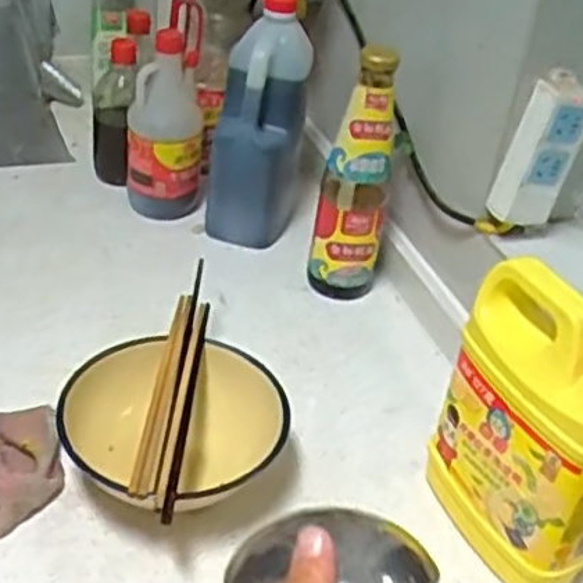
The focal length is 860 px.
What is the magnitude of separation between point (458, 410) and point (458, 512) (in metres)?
0.08

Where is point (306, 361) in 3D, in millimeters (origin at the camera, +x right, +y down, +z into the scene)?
(14, 69, 868)

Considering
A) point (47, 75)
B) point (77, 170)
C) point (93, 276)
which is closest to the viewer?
point (93, 276)

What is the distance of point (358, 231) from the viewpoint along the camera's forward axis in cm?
90.2

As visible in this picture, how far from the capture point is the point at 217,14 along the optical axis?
1.13 meters

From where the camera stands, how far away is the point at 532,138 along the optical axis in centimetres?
75.0

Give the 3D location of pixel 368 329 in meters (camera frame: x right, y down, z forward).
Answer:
(0.082, 0.040, 0.927)

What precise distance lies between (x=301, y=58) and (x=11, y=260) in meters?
0.40

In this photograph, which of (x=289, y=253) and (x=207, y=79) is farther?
(x=207, y=79)

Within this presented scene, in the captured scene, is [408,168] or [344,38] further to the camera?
[344,38]

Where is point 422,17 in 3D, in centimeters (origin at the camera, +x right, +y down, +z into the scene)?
(16.4, -34.3, 106.5)

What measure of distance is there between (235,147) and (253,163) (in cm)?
2.7

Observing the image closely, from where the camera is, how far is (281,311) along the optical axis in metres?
0.95

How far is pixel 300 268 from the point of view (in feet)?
3.32

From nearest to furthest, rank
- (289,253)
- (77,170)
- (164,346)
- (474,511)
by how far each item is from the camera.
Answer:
1. (474,511)
2. (164,346)
3. (289,253)
4. (77,170)

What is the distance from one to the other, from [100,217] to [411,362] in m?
0.43

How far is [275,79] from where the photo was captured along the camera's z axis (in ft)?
3.18

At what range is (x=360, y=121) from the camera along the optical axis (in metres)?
0.84

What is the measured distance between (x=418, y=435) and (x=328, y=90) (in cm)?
54.1

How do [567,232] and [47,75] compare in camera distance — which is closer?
[567,232]

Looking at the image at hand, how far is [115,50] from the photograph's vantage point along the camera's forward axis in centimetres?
109.2

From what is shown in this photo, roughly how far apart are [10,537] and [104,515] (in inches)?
2.80

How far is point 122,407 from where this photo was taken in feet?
2.36
